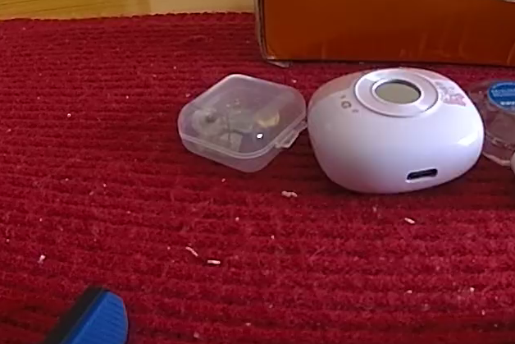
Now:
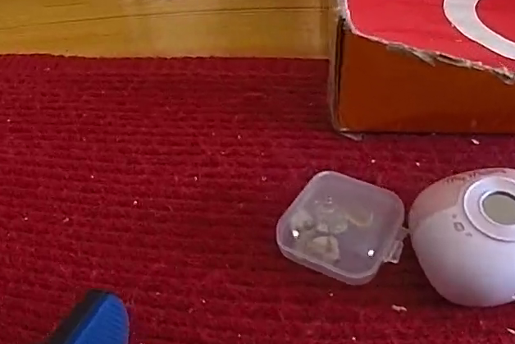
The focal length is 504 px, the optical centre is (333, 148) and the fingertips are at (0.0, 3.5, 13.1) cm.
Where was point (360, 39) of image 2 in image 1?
out of view
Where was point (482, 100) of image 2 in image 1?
[399, 17]
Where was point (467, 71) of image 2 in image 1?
out of view
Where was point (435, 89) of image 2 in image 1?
[351, 7]
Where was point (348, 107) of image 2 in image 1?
[273, 32]
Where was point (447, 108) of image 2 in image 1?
[365, 28]
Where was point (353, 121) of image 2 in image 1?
[279, 48]
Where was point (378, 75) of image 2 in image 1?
out of view
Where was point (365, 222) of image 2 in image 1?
[269, 121]
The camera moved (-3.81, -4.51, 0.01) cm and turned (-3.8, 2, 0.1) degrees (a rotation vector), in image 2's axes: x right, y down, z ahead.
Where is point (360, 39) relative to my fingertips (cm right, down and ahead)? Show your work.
Same point in image 1: out of view, so can't triangulate
Depth by eye ≈ 17.7 cm
Right of the camera = (x - centre x) × depth / focal length = (360 - 333) × 17.7 / 504 = 0.9 cm
Down from the camera = (y - centre y) × depth / focal length = (39 - 148) × 17.7 / 504 = -3.8 cm
Offset = (right, down, depth) - fingertips = (0.9, -3.8, 17.7) - (0.0, 3.5, 13.1) = (0.9, -7.3, 4.6) cm
If I closed now, would that point be between the fingertips? no
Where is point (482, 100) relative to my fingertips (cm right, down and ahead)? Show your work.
Same point in image 1: (399, 17)
Lens distortion: small
Without the rotation = (399, 17) rotated by (3.8, -2, -0.1) degrees = (382, -19)
Parallax in y = -19 - 100 = -119 px
Pixels from centre = -19 - 148 = -167 px
Depth = (focal length × move down - pixels from centre × move ahead) / parallax = (504 × (-4.51) - (-167) × 0.01) / (-119) = (-2273.04 - (-1.67)) / (-119) = -2271.37 / (-119) = 19.1 cm
Right of the camera ≈ 5.8 cm
Down from the camera ≈ -1.9 cm
Offset = (right, down, depth) - fingertips = (5.8, -1.9, 19.1) - (0.0, 3.5, 13.1) = (5.8, -5.4, 6.0) cm
If I closed now, would that point be between the fingertips? no
